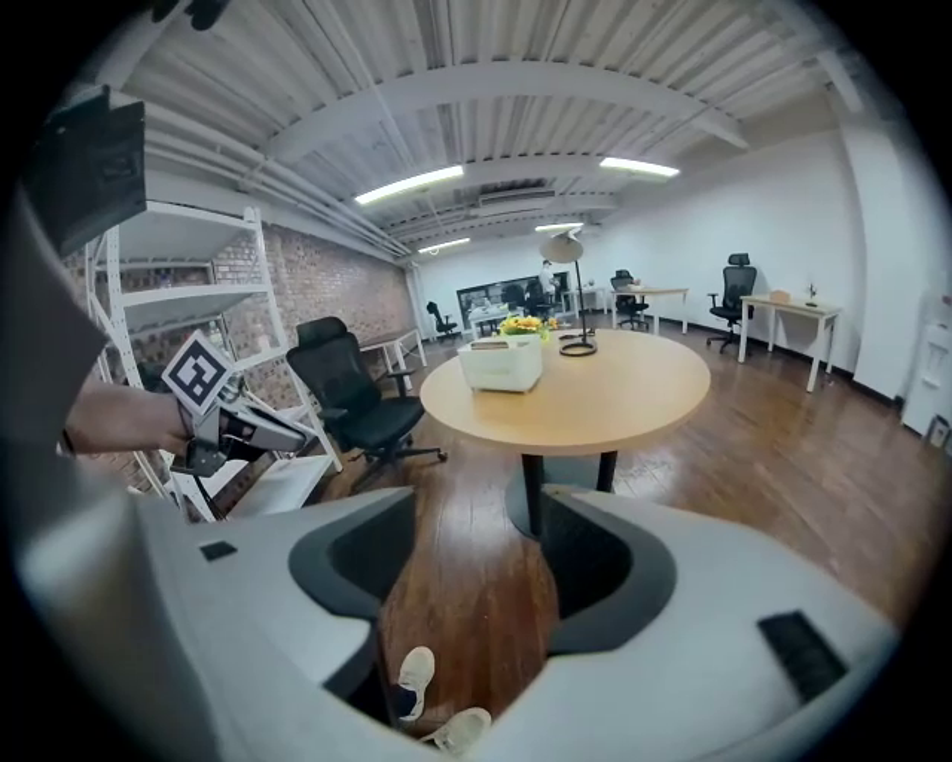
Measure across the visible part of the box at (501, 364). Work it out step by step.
Real size ≈ 13.7 cm
Opposite edges: (498, 335), (504, 390)
Size in pixels = √((504 − 498)² + (390 − 335)²) = 55 px
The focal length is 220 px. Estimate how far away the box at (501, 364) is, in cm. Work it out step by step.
Depth = focal length × real size ÷ size in pixels = 220 × 13.7 ÷ 55 = 54.8 cm
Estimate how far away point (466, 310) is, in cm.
574.1
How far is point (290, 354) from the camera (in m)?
1.12
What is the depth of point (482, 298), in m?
5.63
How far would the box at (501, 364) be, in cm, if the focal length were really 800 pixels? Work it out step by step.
Depth = focal length × real size ÷ size in pixels = 800 × 13.7 ÷ 55 = 199.3 cm
